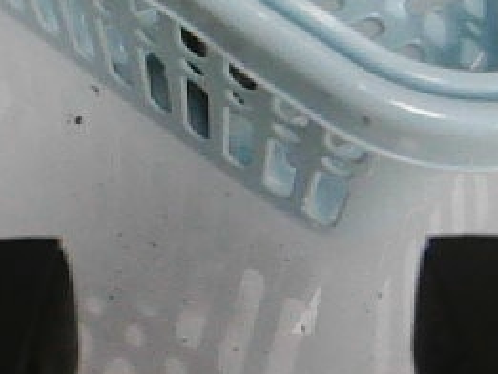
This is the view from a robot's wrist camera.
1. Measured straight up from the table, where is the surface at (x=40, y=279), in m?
0.270m.
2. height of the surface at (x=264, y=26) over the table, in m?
0.188m.
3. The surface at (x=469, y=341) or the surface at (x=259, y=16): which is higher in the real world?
The surface at (x=469, y=341).
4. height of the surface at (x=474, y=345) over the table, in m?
0.279m.
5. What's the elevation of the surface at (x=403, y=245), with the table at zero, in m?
0.000m.
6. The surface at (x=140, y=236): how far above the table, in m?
0.000m.
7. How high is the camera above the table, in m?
0.371m.
